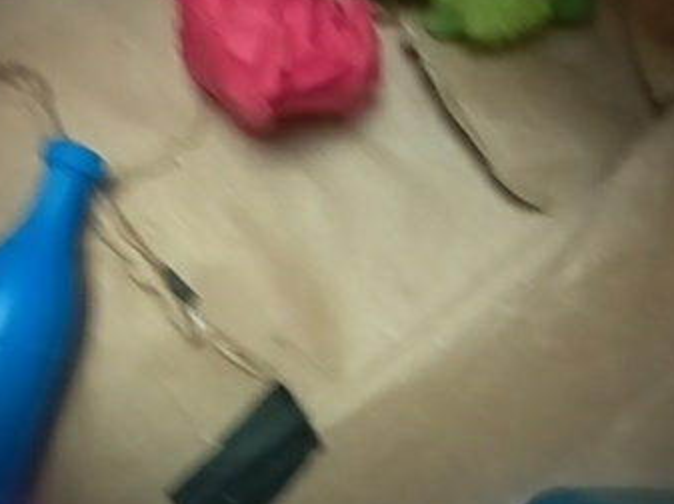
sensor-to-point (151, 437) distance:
188mm
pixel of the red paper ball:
(277, 13)
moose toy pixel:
moose toy not visible
